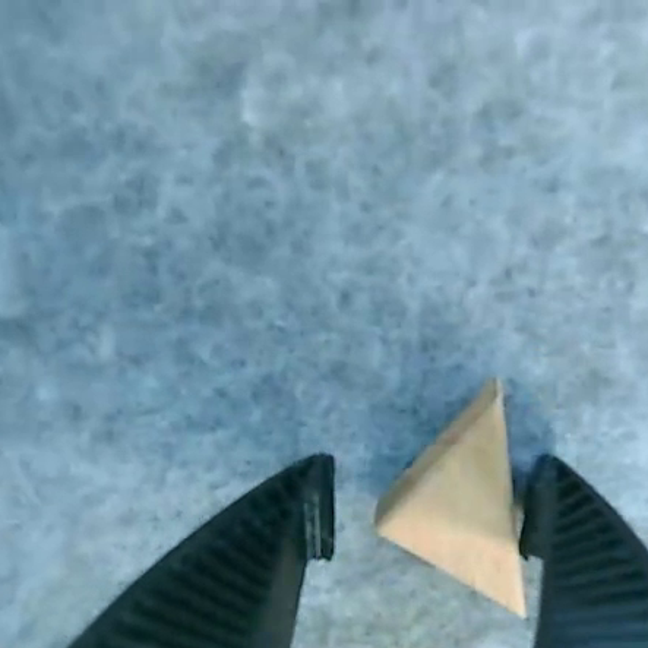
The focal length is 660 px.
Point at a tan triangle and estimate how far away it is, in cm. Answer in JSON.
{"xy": [448, 512], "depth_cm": 11.0}
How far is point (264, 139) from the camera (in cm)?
9.6
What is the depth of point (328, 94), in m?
0.094
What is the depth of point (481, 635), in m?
0.136
